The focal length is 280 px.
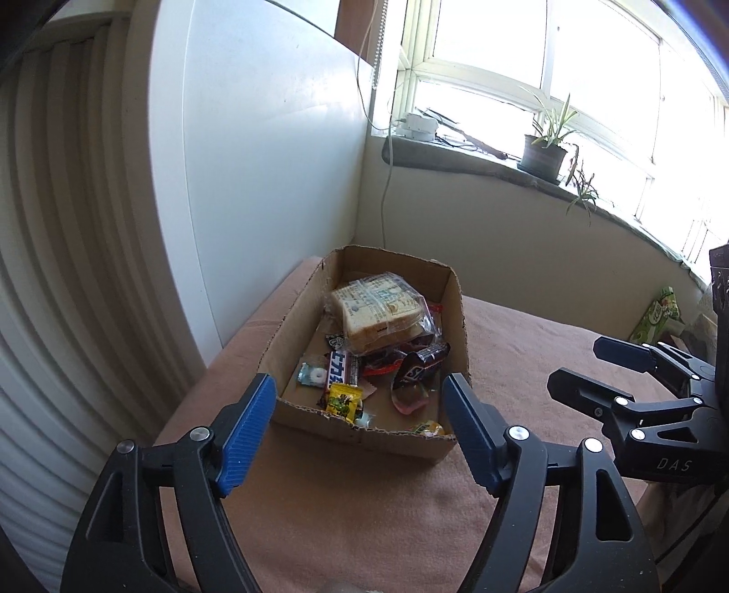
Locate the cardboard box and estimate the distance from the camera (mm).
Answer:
(414, 444), 186 mm

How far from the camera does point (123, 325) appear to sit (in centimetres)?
25.8

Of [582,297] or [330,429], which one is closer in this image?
[330,429]

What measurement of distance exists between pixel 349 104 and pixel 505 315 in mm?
510

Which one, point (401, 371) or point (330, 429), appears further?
point (401, 371)

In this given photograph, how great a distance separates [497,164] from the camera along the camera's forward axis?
619 mm

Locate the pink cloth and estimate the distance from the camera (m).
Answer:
[365, 502], 0.184 m

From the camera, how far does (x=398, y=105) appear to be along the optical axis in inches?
44.95

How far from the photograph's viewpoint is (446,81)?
1020 millimetres

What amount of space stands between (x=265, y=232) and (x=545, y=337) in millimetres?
442

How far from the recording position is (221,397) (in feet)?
0.803

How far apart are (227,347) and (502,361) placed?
0.342m

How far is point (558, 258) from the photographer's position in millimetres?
694

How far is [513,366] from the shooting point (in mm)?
322

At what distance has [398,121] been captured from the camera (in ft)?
2.233

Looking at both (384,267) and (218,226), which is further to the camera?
(384,267)

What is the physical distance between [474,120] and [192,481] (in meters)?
1.548

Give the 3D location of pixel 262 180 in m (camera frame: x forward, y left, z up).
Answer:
(0.299, 0.117, 0.147)

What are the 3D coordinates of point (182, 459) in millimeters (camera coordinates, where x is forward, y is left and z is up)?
(59, 50, -44)
